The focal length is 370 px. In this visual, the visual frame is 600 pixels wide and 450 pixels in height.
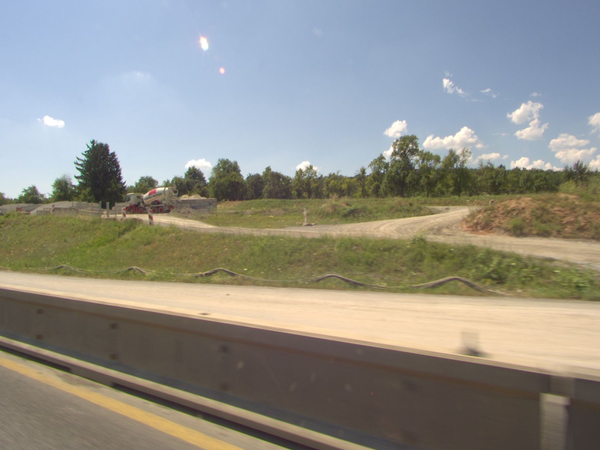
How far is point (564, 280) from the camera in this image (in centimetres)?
1079

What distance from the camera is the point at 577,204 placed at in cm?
1847

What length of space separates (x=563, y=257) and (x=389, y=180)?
66.8 meters

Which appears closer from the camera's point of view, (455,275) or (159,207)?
(455,275)

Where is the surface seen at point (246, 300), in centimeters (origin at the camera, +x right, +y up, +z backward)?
(-128, -172, -875)

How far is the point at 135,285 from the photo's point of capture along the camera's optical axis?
11.6 m

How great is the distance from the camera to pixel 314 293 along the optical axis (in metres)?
9.94

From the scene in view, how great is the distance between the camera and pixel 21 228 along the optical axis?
31916 millimetres

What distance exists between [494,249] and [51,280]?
1568 cm

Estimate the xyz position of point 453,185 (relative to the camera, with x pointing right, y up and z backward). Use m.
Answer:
(28.23, 6.90, -68.69)

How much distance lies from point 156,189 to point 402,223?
133 feet

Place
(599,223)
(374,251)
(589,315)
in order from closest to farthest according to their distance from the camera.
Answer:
(589,315)
(374,251)
(599,223)

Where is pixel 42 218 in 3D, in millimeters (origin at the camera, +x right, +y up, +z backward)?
(-22887, 516, -32687)

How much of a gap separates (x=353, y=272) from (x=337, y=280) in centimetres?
125

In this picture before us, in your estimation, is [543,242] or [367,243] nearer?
[367,243]

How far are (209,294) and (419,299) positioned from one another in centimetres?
530

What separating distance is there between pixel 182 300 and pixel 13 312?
3.98 meters

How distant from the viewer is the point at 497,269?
12.3 m

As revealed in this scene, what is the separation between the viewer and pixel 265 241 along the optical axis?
17875mm

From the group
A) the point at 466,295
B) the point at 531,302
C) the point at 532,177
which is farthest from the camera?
the point at 532,177

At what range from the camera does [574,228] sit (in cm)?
1733

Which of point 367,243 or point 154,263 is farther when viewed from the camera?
point 154,263

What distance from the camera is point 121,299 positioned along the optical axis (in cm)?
885
